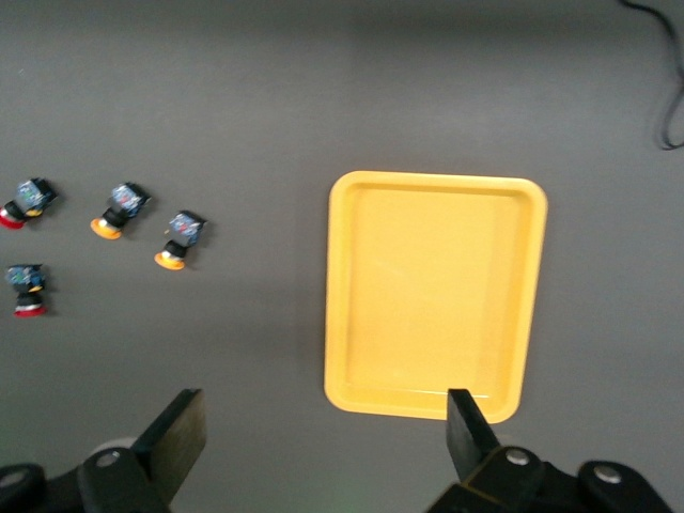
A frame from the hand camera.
Question: Check whether the camera can see a yellow tray.
Answer: Yes.

Question: At which pixel can you see any yellow-capped buttons, and how far away, in m?
Answer: (119, 207), 0.56 meters

Question: In this picture, how far from the camera is the point at (155, 397)? Roughly is fine.
Answer: 0.65 meters.

